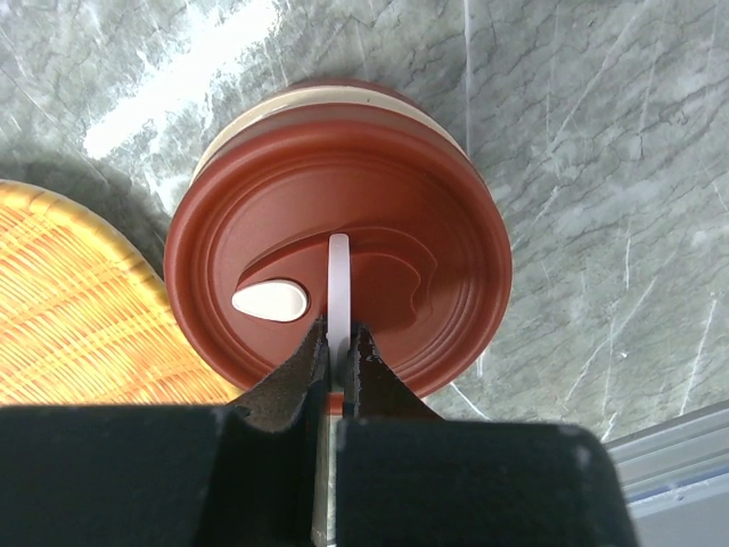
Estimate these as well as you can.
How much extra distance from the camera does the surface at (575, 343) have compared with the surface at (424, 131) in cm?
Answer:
12.6 cm.
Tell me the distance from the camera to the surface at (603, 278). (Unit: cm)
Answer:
23.2 cm.
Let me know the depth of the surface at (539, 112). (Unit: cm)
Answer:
18.9 cm.
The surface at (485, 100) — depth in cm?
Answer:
18.7 cm.
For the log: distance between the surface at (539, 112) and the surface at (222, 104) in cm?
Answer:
13.4 cm.
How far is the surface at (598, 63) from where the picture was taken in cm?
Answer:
17.9 cm.
